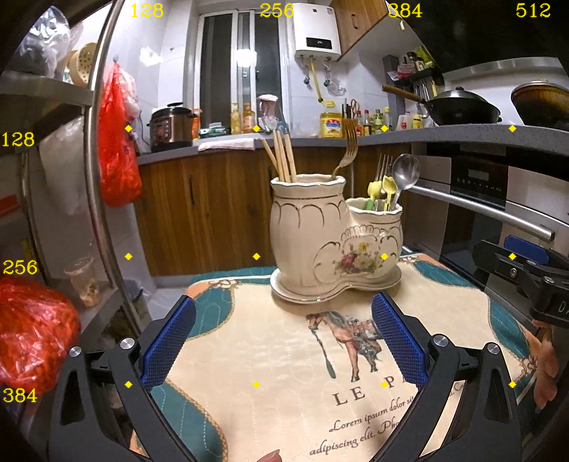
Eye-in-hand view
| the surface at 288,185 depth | 212 mm |
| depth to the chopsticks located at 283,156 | 249 mm |
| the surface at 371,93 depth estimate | 1228 mm |
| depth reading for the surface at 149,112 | 1063 mm |
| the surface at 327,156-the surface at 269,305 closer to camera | The surface at 269,305 |
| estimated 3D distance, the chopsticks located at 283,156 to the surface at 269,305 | 184 mm |
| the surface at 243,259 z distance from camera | 1185 mm |
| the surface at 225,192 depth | 1050 mm |
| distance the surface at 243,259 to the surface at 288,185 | 1016 mm |
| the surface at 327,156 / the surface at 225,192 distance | 546 mm |
